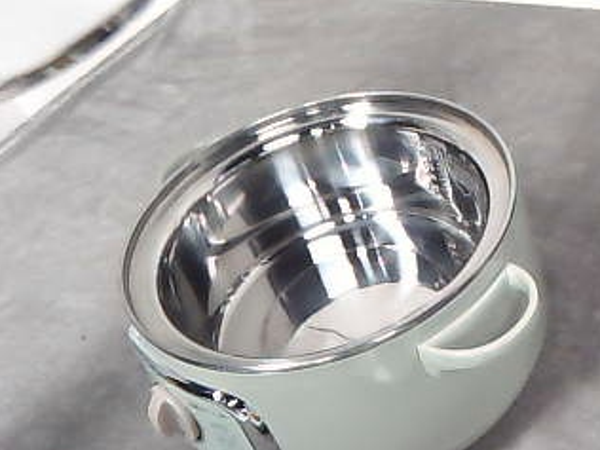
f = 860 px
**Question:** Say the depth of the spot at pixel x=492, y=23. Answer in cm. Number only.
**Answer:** 87.6

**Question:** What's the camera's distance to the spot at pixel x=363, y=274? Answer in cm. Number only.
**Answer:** 62.0

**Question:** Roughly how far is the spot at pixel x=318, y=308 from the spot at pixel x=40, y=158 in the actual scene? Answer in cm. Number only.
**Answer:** 44.2

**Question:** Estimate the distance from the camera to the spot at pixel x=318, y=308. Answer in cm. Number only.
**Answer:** 62.1

